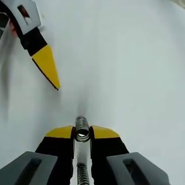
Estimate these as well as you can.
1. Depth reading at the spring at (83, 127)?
~117 mm
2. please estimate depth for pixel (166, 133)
~191 mm
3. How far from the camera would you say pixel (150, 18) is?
~222 mm
